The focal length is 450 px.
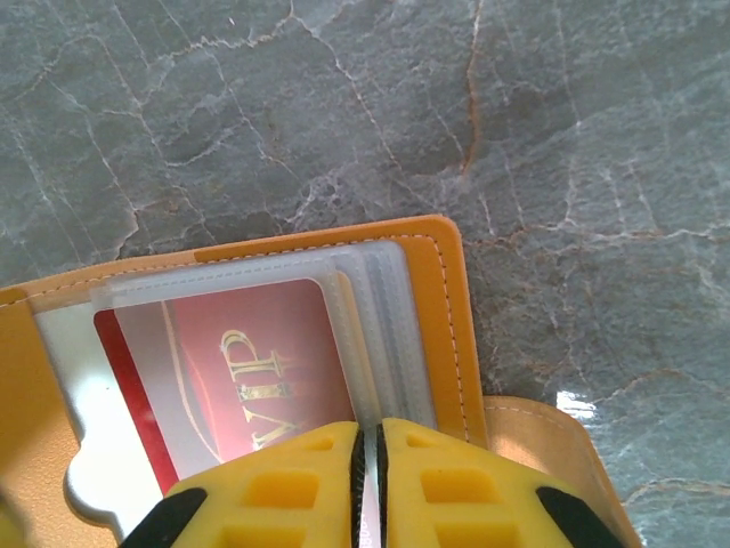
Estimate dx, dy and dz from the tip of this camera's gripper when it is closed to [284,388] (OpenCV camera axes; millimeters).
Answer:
(-19, -10, 2)

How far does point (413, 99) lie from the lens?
0.270ft

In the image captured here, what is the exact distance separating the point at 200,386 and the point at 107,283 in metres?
0.031

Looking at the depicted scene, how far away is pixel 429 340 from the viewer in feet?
0.286

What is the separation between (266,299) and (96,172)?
54 mm

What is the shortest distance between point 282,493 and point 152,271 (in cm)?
5.8

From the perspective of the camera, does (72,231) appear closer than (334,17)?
No

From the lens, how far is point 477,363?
0.289 ft

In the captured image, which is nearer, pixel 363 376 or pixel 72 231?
pixel 363 376

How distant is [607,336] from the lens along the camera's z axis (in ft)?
0.285

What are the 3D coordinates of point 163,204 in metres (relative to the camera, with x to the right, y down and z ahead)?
(-0.047, -0.015, 0.102)

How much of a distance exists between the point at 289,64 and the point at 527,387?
8.1 centimetres

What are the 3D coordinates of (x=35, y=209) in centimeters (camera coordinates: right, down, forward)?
(-8.4, -1.5, 11.1)

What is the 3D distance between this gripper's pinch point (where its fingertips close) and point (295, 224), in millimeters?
48

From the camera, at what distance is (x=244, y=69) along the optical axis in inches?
3.47

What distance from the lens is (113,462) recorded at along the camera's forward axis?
11.0 cm

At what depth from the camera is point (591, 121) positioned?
0.076 meters

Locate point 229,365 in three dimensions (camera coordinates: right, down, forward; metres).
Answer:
(-0.030, 0.021, 0.096)

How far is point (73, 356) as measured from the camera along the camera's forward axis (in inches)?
4.16

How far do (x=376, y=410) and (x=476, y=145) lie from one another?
5.6cm

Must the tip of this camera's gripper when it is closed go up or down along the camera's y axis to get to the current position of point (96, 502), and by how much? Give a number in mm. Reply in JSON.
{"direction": "down", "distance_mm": 23}

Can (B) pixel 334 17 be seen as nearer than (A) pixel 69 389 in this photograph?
Yes

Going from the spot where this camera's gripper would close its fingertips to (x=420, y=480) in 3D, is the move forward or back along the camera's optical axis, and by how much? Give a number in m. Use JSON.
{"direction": "back", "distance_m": 0.028}

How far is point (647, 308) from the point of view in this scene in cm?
8.4

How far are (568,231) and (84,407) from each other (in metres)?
0.116
